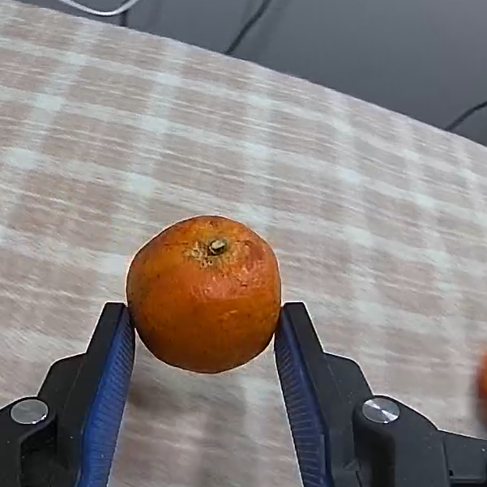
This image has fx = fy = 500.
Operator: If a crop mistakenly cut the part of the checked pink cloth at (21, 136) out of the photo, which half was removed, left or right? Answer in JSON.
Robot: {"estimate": "left"}
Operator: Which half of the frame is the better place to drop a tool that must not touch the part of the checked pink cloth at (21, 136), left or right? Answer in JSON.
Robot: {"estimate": "right"}
